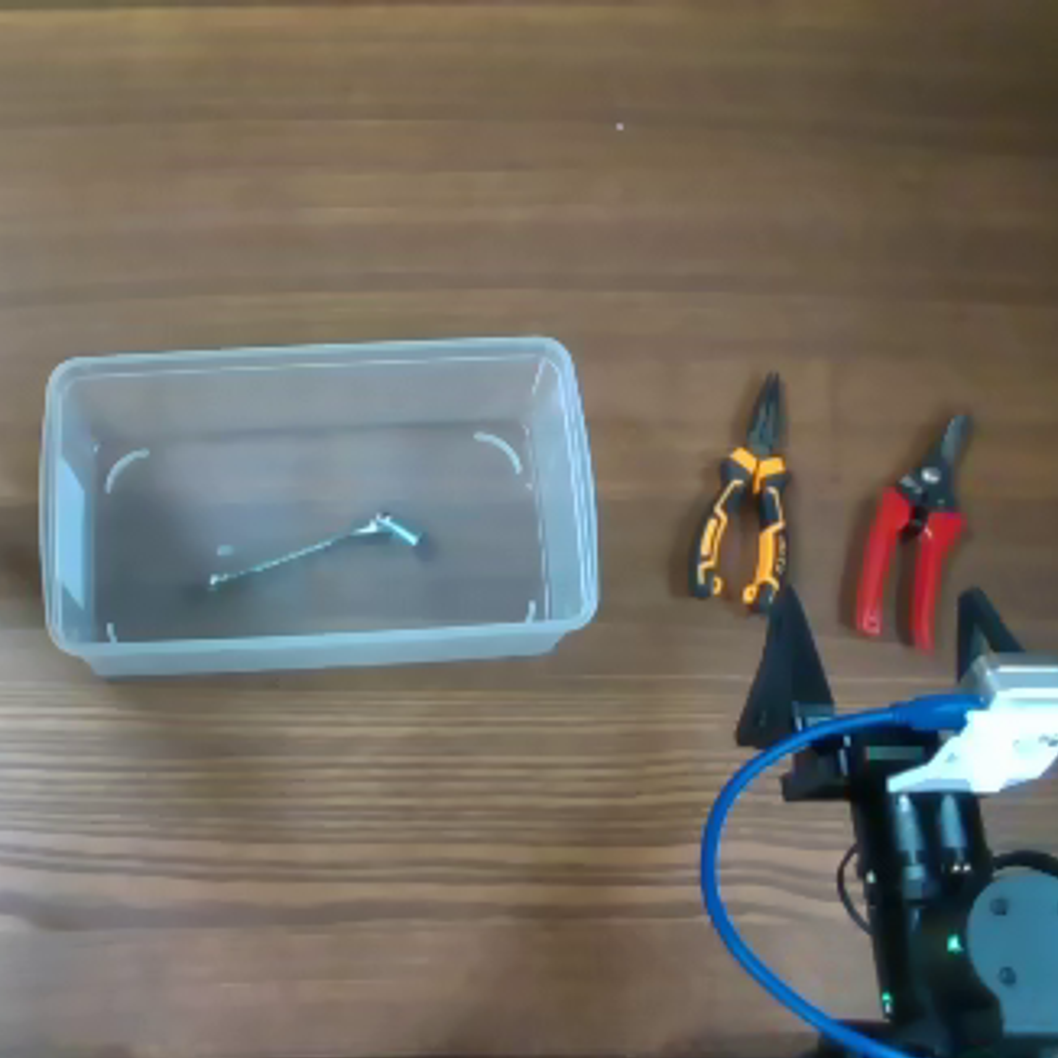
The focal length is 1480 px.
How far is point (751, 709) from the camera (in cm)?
73.2
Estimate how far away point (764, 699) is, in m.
0.731
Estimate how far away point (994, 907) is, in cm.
59.2
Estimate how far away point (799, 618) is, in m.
0.713
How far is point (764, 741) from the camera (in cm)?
70.6
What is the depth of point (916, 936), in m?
0.640
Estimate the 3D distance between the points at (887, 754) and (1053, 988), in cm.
12.7
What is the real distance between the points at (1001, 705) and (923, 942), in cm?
15.0
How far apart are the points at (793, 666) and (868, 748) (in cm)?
5.0
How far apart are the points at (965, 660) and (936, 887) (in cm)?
13.9
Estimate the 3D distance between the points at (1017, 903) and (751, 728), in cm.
15.7
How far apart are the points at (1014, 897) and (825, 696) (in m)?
0.124
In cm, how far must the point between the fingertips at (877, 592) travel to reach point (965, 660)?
5.9
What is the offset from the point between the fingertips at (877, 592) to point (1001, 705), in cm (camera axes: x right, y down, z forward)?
5.3, 5.5, -1.9
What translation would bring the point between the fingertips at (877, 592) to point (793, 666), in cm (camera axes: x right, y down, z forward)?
-5.7, 3.5, -4.6
